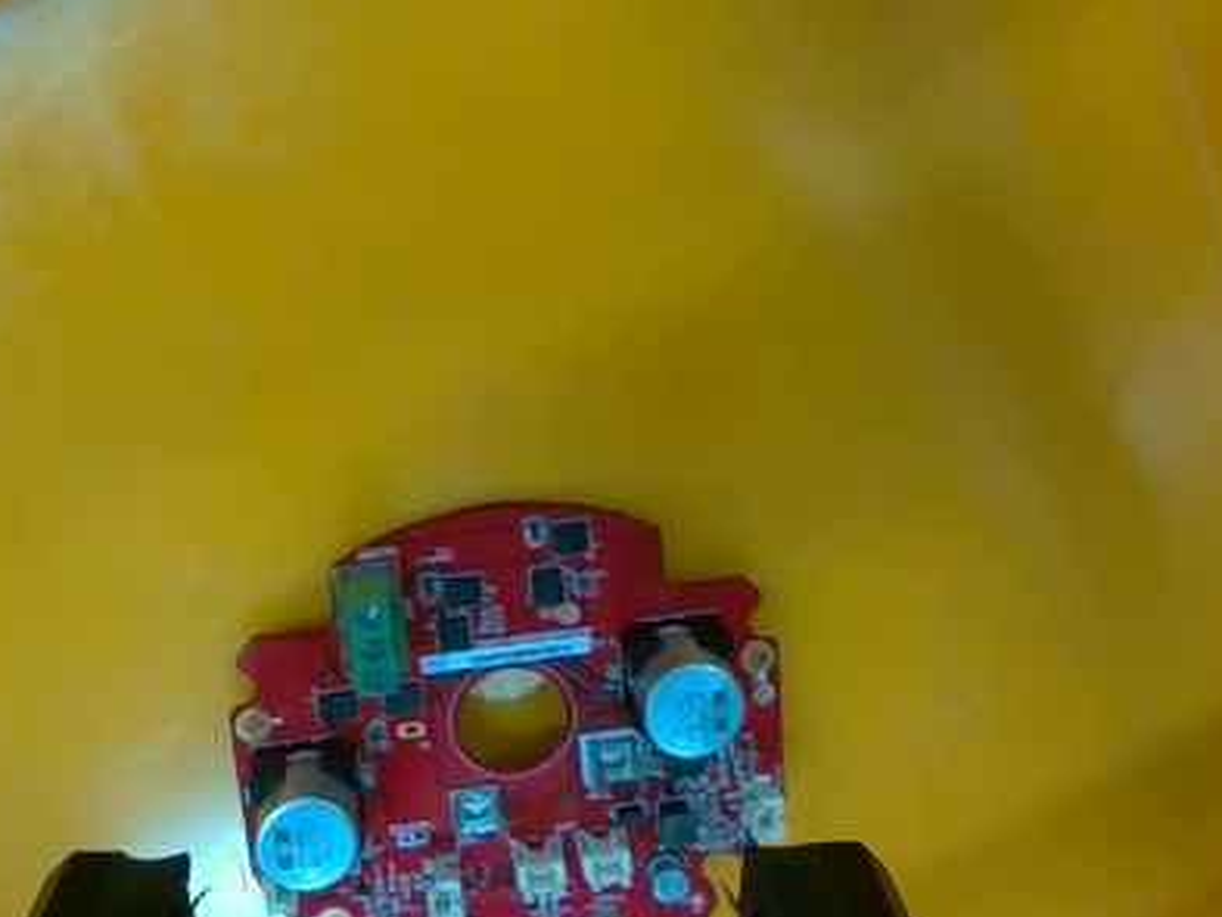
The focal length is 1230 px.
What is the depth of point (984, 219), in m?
0.190
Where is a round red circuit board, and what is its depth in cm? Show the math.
Pixel: (514, 797)
Endpoints: (234, 753), (782, 753)
Apparent span = 782 − 234 = 548 px
True span ≈ 9.2 cm
Depth = focal length × true span ÷ apparent span = 1230 × 9.2 ÷ 548 = 20.6 cm
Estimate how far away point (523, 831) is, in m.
0.206
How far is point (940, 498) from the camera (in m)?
0.206
